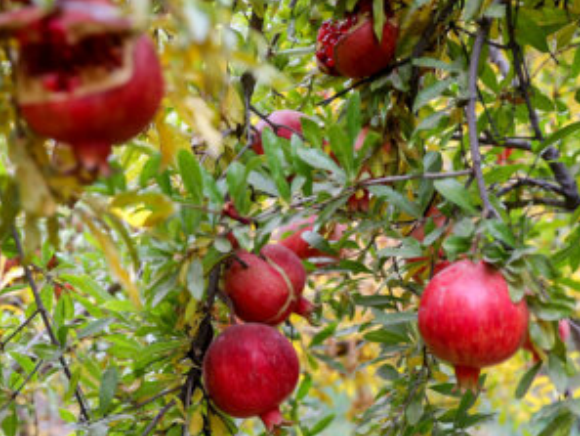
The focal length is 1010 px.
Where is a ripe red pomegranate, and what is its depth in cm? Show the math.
Position in the image: (82, 75)
Edges: (32, 8), (131, 137)
Size in the image = sqrt((131 - 32)^2 + (137 - 8)^2) = 163 px
Real size: about 9.7 cm
Distance from the camera = focal length * real size / size in the image = 1010 * 9.7 / 163 = 60.1 cm
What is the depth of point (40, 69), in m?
0.609
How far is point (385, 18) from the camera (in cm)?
103.6
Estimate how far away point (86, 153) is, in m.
0.620
